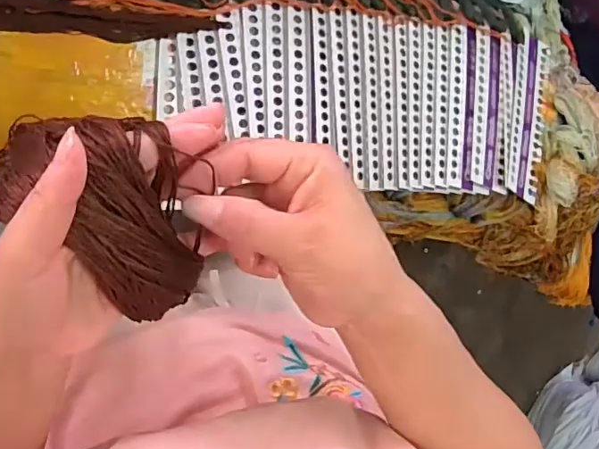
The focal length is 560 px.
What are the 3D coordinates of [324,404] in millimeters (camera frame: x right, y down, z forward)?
(18, 106, 316)

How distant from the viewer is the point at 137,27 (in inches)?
21.01

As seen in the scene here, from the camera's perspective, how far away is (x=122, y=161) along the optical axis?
0.215 meters

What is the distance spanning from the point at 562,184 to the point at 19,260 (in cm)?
73.8

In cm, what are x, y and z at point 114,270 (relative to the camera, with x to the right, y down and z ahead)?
(-7.7, 2.0, 22.2)

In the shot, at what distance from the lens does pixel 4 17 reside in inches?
18.84

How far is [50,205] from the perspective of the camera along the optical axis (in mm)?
190

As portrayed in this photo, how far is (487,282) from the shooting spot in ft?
5.259

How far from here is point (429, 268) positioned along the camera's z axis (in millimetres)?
1521

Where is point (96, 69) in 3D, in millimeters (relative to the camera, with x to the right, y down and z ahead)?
(-209, -164, 536)

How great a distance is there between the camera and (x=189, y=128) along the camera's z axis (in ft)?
0.751

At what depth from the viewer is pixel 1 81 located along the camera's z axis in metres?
0.497

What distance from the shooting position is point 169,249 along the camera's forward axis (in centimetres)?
24.1

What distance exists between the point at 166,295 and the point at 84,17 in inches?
15.15
